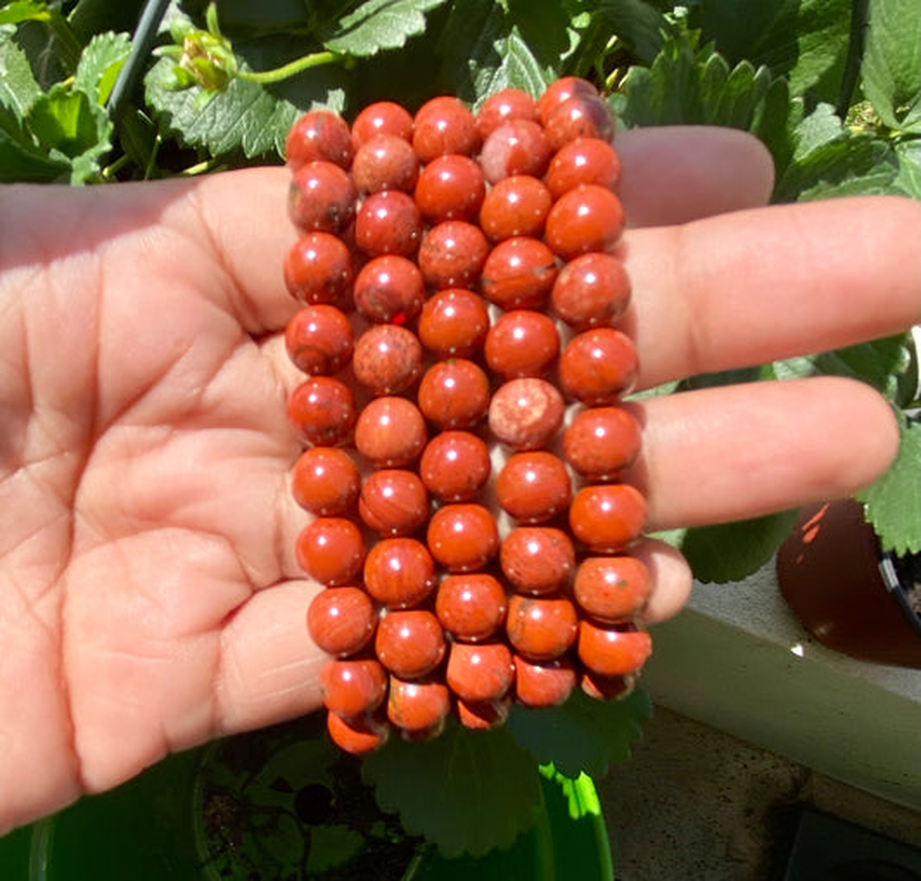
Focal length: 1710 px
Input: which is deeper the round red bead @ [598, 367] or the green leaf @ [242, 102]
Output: The green leaf.
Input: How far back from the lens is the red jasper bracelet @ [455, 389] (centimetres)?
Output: Roughly 21.2 cm.
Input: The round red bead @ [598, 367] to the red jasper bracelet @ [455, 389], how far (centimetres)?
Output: Roughly 1.8 cm.
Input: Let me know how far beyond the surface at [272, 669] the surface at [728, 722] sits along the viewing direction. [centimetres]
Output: Roughly 9.9 cm.
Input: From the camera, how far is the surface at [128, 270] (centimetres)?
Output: Roughly 22.5 cm.
